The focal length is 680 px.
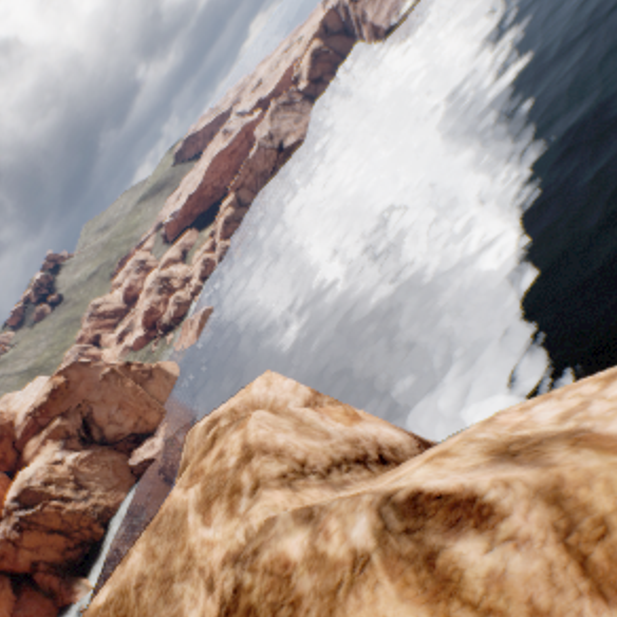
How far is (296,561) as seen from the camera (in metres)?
2.89

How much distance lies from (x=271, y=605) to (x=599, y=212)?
5657cm

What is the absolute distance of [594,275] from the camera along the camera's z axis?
50564 millimetres

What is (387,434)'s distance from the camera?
433cm

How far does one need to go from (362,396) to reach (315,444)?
61596mm

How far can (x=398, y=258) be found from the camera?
7796 cm

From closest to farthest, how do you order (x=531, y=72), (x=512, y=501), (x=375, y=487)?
1. (x=512, y=501)
2. (x=375, y=487)
3. (x=531, y=72)

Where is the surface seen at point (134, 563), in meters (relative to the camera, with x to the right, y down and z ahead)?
(-1.30, 1.90, 4.68)

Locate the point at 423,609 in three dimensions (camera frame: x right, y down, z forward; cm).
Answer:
(37, 101, 223)

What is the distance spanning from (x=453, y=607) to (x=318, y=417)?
2.32 m

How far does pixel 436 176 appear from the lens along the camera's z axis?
83898mm

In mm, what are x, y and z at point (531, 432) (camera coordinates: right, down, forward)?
(827, 496, 2723)

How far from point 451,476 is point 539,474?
33cm

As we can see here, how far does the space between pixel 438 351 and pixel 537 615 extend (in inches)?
2304

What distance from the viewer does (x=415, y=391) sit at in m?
58.4

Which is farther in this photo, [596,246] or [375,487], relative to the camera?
[596,246]

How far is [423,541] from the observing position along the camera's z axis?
2.38 meters

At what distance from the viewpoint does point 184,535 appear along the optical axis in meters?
4.11

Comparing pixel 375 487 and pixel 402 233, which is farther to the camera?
pixel 402 233

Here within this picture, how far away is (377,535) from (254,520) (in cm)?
106

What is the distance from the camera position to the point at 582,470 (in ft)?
7.31

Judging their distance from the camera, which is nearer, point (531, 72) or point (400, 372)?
point (400, 372)

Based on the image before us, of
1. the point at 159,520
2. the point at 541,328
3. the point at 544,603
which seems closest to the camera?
the point at 544,603
